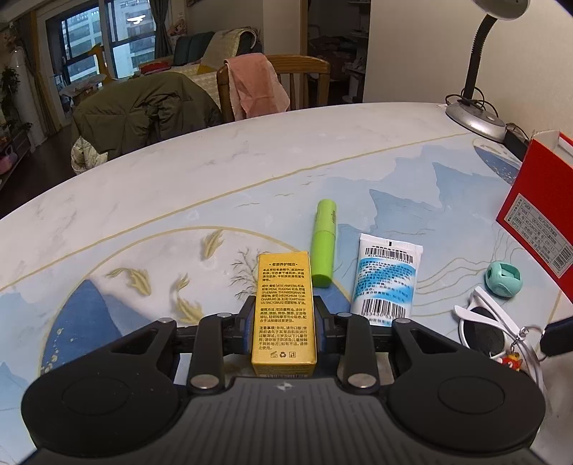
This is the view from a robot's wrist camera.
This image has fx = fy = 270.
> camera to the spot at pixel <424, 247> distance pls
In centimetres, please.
20.8
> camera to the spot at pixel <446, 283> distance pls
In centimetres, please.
18.1
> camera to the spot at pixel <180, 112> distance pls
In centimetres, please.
84.0
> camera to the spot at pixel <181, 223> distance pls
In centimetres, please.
23.0
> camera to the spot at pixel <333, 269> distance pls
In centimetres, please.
18.0
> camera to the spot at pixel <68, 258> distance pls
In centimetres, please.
19.9
